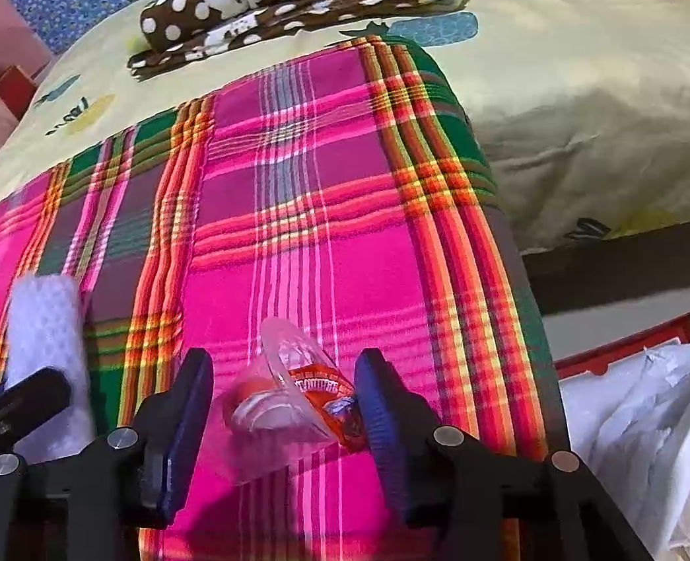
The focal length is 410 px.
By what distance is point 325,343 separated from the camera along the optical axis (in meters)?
0.137

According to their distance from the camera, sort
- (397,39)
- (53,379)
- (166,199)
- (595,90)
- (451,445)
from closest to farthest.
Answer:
(451,445) < (53,379) < (166,199) < (397,39) < (595,90)

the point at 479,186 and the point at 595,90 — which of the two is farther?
the point at 595,90

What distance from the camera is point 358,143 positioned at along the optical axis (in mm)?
185

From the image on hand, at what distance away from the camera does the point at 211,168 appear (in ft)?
0.670

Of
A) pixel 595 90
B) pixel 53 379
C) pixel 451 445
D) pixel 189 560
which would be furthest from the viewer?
pixel 595 90

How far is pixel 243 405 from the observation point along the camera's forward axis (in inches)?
4.43

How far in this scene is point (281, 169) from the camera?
0.192 meters

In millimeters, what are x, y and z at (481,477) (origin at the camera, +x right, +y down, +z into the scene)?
(28, 38, 69)

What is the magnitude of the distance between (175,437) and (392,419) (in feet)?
0.156

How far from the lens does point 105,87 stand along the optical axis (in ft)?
1.851

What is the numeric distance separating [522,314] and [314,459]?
8.0cm

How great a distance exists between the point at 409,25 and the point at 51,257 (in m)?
0.406

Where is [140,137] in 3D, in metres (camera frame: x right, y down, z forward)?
(-0.139, -0.099, 0.244)

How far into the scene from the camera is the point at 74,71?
0.741m

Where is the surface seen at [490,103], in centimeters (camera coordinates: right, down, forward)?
(12.1, -13.7, 28.9)

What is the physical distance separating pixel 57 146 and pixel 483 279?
2.097 feet

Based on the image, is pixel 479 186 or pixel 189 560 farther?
pixel 479 186

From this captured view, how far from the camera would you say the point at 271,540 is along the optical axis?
0.344 ft

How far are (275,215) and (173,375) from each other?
8.1 cm

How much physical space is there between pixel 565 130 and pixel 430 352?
269 millimetres

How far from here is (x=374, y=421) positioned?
0.318 feet
